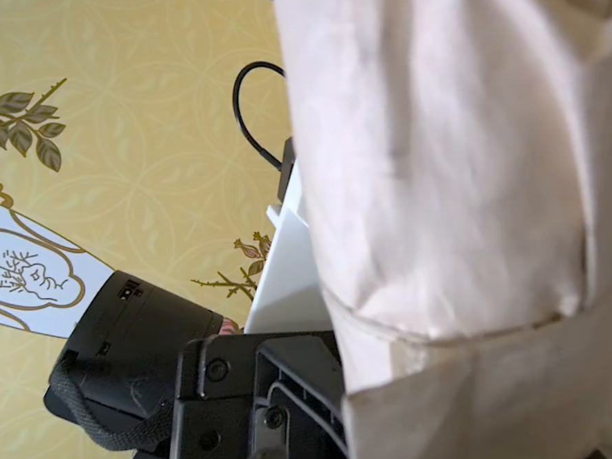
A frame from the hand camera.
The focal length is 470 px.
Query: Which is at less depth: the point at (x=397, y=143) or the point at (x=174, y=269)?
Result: the point at (x=397, y=143)
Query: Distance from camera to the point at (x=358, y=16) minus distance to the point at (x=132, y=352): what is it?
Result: -19.4 centimetres
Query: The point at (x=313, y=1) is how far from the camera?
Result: 6.1 centimetres
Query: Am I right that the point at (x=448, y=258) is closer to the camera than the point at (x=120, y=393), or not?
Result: yes
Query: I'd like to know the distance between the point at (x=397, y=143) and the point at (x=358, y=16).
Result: 1.5 centimetres
